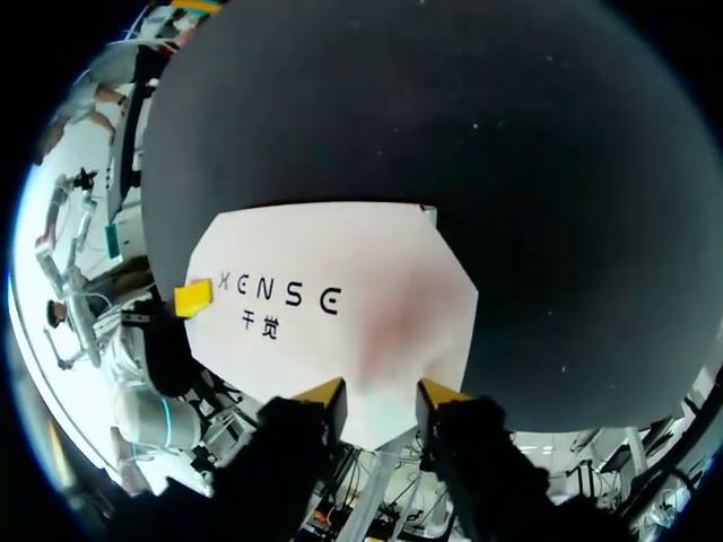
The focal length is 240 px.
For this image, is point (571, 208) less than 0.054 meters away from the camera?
No.
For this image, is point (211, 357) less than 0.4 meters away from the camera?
Yes.
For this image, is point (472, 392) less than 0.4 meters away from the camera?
Yes.
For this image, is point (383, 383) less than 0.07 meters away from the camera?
No.
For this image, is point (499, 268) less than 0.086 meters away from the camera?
No.
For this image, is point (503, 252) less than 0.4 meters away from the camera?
Yes.
